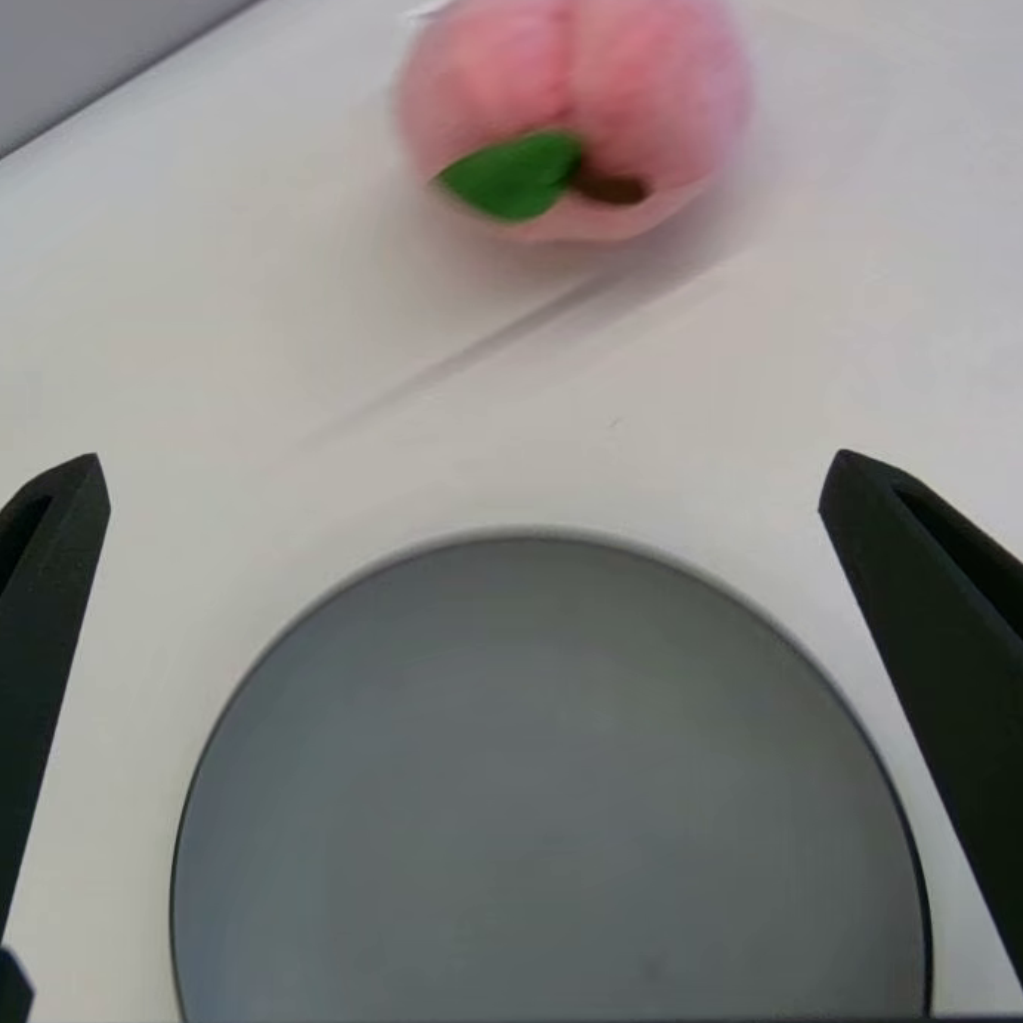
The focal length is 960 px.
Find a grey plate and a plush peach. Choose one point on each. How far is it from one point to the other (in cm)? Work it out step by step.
Grey plate: pixel (540, 818), depth: about 30.1 cm
Plush peach: pixel (572, 83), depth: about 29.0 cm
Gap across the image: about 22.8 cm
Depth gap = 30.1 - 29.0 = 1.1 cm
Total distance = sqrt(gap across the image^2 + depth gap^2) = sqrt(22.8^2 + 1.1^2) = 22.8 cm
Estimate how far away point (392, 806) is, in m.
0.31
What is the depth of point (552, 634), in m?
0.31
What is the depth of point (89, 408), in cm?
41.0
